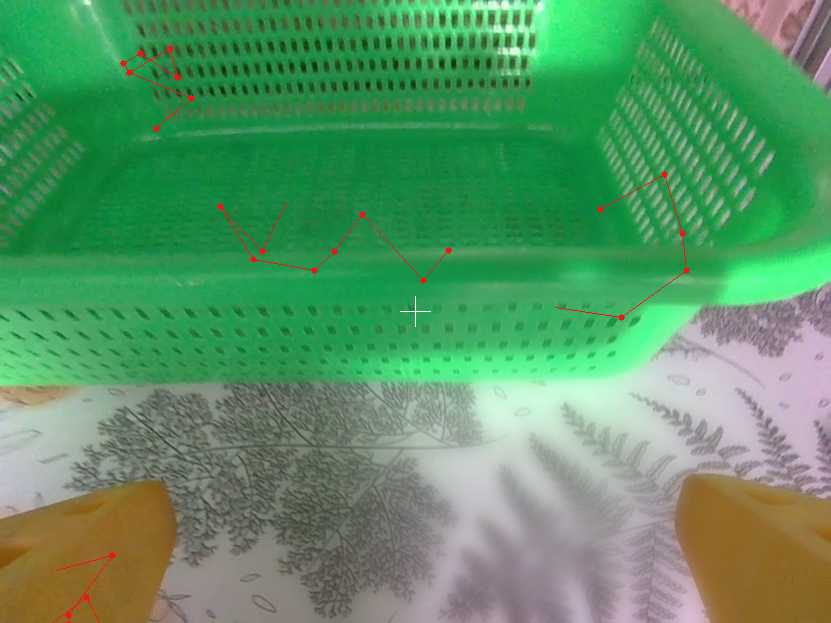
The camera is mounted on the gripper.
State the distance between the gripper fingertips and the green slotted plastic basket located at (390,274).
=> approx. 5.1 cm
